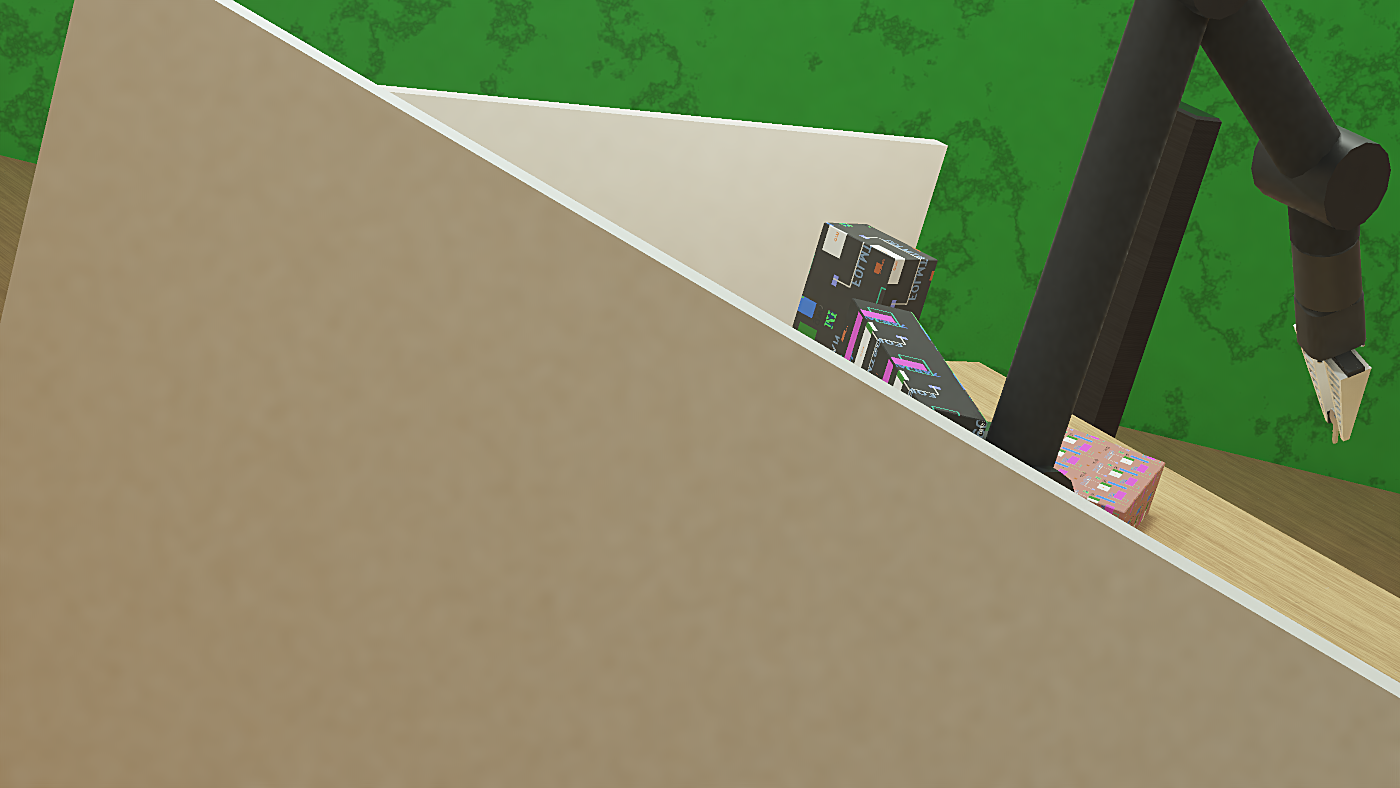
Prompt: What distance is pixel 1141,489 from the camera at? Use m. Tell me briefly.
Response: Roughly 3.00 m from the viewpoint.

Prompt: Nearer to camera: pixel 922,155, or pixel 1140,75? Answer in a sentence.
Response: That's pixel 1140,75.

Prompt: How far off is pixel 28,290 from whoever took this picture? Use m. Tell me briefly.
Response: Somewhere near 2.64 m.

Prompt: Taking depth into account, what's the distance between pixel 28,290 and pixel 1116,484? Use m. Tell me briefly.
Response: Best guess: 1.03 m.

